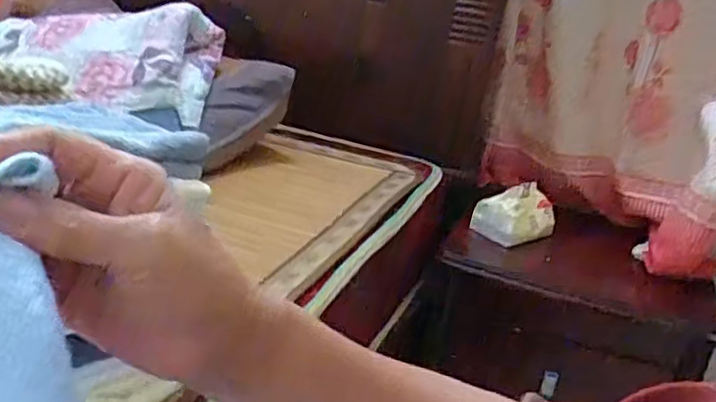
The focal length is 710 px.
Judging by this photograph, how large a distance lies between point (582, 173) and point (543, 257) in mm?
206

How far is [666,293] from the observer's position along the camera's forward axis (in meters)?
1.222

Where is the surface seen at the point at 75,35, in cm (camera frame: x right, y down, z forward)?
(-51.5, -30.2, 129.1)

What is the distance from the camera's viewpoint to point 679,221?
123.5 centimetres

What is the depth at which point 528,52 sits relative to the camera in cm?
146.7

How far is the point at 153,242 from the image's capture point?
0.270m

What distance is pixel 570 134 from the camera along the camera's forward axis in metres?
1.382

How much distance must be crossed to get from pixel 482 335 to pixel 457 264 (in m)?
0.126

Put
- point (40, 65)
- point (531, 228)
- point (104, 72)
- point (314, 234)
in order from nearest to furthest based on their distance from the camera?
1. point (40, 65)
2. point (314, 234)
3. point (104, 72)
4. point (531, 228)

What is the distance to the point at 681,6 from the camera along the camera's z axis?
1214mm

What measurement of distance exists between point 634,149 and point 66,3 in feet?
4.052

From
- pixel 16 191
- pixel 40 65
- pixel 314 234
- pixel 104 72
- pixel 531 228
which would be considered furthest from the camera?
pixel 531 228

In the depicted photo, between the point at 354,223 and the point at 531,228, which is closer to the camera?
the point at 354,223

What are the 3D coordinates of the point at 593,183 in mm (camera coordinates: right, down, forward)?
(444, -33, 1334)

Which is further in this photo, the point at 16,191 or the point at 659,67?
the point at 659,67

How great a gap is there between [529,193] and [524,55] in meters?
0.333

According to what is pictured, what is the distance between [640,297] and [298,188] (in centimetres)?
61.4

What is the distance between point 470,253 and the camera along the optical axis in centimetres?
120.2

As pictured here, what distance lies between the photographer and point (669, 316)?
119.1 cm

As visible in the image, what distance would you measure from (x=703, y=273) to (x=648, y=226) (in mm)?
135

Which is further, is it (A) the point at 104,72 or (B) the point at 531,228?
(B) the point at 531,228

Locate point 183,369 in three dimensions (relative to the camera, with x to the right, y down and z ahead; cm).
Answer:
(-7.4, 7.2, 30.2)

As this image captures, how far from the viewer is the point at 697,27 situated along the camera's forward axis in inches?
48.27
